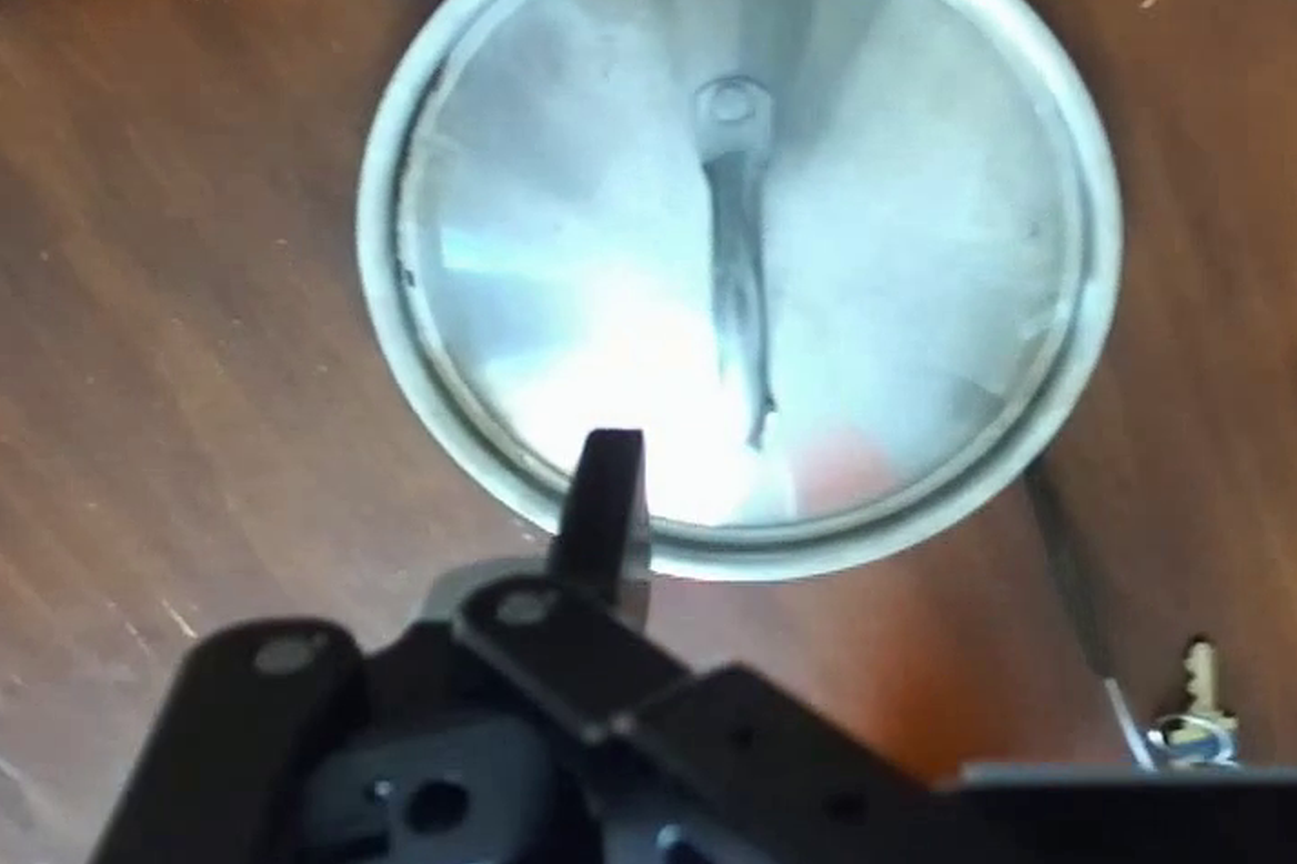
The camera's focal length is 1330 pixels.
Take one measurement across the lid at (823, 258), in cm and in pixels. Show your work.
True size ≈ 19.3 cm
Edges: (386, 96), (1096, 359)
Size in pixels = √((1096 − 386)² + (359 − 96)²) = 757 px
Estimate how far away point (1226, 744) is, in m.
0.41
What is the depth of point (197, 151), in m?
0.34
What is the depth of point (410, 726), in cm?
11.0
